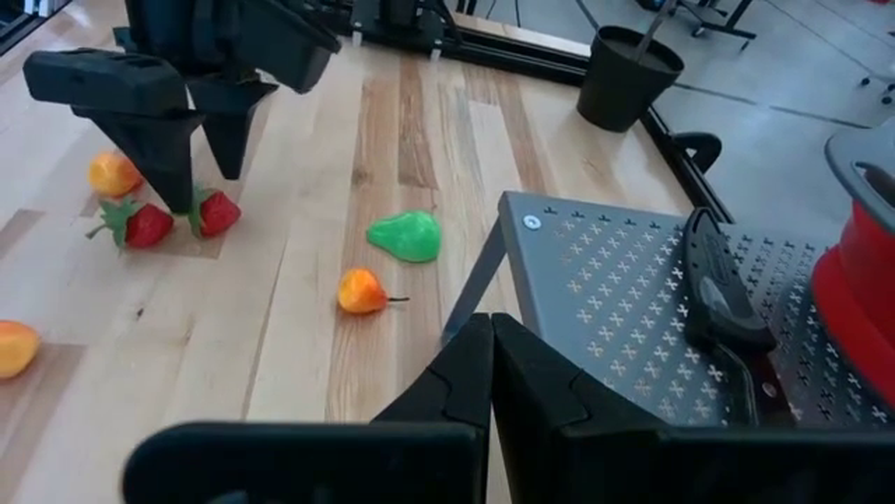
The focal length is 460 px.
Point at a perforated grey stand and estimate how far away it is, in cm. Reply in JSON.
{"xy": [592, 252], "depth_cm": 22.4}
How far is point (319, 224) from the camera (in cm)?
37.3
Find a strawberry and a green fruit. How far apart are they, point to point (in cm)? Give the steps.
Strawberry: pixel (137, 221), depth ≈ 30.3 cm
Green fruit: pixel (406, 233), depth ≈ 36.9 cm
Offset in the image plane ≈ 17.4 cm
Depth offset = 36.9 − 30.3 = 6.6 cm
Distance = √(offset in the image plane² + depth offset²) = √(17.4² + 6.6²) = 18.6 cm
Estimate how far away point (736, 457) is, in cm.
3.5
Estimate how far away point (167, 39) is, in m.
0.26
